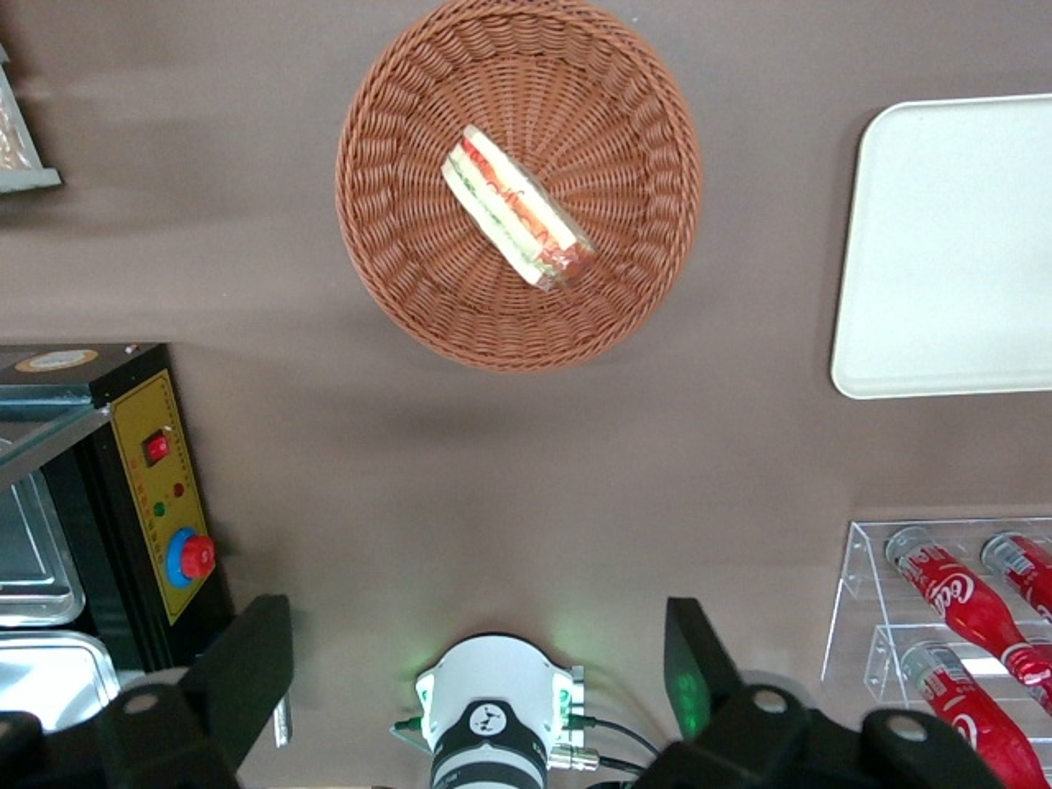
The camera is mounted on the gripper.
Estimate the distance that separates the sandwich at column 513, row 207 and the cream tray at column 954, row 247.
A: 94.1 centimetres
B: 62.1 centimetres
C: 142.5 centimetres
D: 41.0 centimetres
D

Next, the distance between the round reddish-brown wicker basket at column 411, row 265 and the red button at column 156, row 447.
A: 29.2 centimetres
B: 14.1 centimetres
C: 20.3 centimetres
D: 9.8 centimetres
A

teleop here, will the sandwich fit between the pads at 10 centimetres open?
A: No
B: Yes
B

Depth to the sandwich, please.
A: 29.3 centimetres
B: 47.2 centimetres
B

